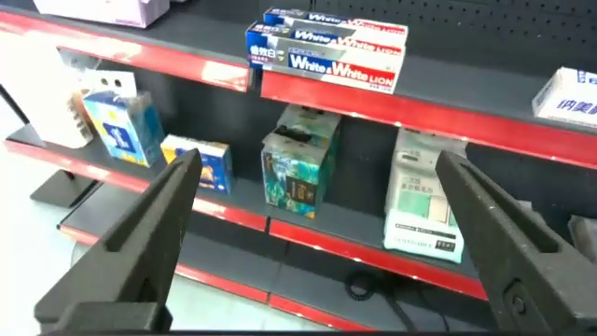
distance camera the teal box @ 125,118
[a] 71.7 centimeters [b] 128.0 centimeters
[a] 71.7 centimeters
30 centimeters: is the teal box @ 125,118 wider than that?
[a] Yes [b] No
[b] No
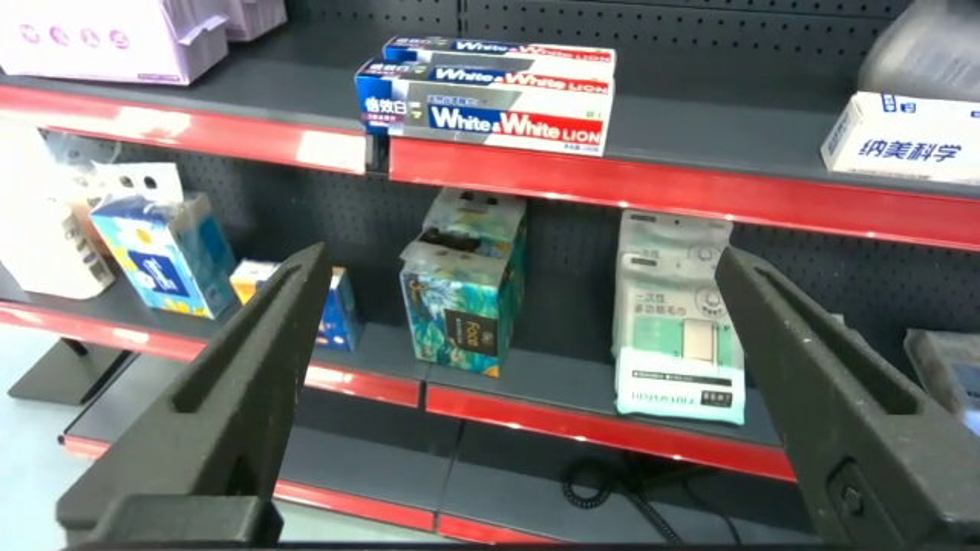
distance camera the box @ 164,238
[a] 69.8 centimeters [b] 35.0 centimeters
[a] 69.8 centimeters
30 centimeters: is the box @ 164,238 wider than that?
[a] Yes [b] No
[b] No
